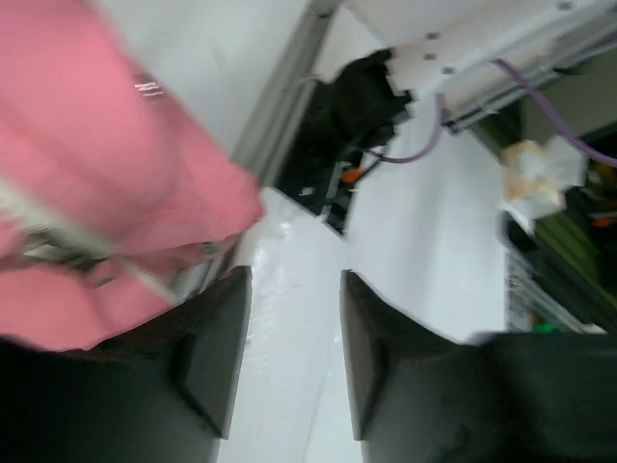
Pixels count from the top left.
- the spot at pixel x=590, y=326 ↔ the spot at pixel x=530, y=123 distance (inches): 120
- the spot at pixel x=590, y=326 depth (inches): 33
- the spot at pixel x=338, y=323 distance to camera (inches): 17
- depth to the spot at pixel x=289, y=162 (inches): 18
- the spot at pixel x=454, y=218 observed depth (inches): 26
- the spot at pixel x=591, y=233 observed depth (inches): 145
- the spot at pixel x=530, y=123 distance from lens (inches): 130
